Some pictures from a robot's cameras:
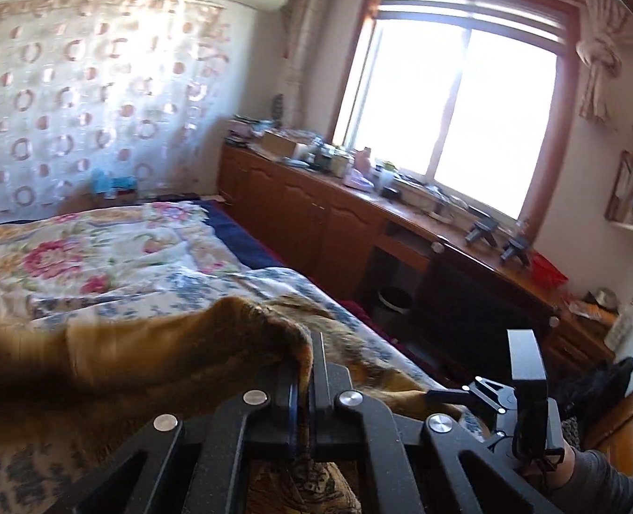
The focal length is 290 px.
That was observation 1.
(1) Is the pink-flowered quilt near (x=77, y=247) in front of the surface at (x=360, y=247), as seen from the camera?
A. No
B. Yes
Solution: B
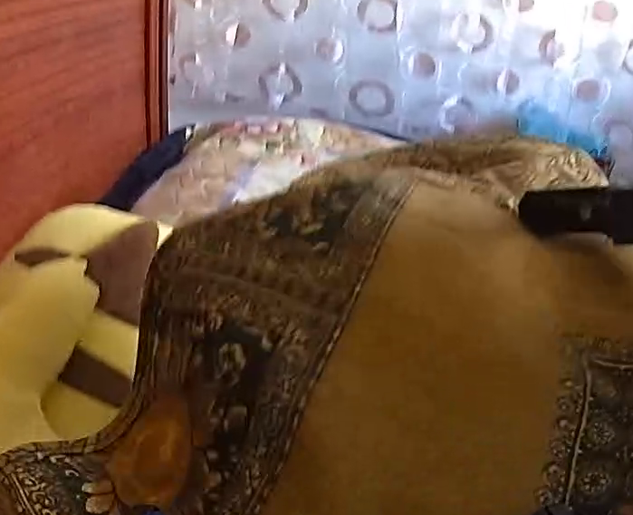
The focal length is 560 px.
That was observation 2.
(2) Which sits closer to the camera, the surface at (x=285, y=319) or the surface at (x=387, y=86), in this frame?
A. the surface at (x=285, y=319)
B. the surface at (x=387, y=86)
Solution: A
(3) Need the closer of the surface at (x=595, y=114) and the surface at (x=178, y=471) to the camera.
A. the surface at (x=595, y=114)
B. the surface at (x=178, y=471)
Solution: B
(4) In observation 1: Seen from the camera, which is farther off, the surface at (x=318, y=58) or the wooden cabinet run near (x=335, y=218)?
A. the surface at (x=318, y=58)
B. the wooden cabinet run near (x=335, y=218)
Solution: A
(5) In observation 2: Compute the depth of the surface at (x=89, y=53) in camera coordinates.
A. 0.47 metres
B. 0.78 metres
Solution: B
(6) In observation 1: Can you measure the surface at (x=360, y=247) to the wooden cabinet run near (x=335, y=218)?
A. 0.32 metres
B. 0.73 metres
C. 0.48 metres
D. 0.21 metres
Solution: D
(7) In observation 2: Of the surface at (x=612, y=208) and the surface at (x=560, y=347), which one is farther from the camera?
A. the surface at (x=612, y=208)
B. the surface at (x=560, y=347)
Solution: A
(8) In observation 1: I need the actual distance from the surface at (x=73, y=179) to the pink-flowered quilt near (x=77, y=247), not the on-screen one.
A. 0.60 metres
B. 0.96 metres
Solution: B
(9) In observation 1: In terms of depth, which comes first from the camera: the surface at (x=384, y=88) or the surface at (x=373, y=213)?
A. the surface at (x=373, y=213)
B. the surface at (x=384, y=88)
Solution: A
